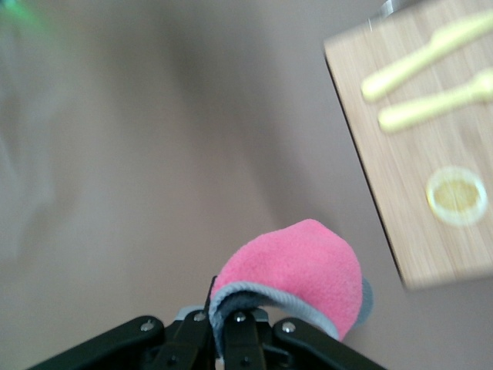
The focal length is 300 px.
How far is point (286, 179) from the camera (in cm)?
41.4
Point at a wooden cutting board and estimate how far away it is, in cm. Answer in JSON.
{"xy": [435, 252], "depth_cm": 34.0}
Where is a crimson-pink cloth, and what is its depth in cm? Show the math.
Position in the image: (300, 260)
Edge pixels: (237, 252), (361, 290)
Apparent span = √((361 - 237)² + (290 - 252)²) = 130 px
Actual span ≈ 6.5 cm
Distance = focal length × actual span / apparent span = 300 × 6.5 / 130 = 15.0 cm
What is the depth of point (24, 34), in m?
0.636
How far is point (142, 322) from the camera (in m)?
0.110
